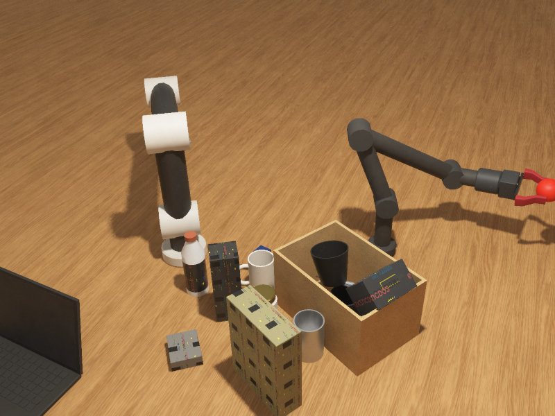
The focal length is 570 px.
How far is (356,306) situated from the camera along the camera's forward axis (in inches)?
49.13

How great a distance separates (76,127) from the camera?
2351 mm

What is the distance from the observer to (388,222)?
154.0cm

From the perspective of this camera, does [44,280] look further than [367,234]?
No

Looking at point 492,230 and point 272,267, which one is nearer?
point 272,267

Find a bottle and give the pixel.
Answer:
(194, 265)

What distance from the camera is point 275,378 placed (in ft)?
3.641

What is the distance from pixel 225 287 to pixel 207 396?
0.251 m

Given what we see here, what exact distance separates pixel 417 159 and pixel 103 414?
38.14 inches

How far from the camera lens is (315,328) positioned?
52.12 inches

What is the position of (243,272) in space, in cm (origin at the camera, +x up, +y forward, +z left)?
(-17.7, 156.4, 9.4)

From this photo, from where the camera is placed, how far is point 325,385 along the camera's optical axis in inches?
49.07

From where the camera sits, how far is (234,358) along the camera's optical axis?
4.132 ft

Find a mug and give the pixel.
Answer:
[311,338]

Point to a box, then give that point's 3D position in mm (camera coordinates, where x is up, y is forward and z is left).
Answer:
(224,274), at (-155, 1332, 123)

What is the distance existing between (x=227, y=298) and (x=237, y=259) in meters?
0.165

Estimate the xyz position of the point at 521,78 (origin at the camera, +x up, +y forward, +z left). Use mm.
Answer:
(599, 2656, -1130)

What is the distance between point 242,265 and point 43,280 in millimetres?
559

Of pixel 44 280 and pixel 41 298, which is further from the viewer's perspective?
pixel 44 280

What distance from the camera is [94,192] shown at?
192.8cm
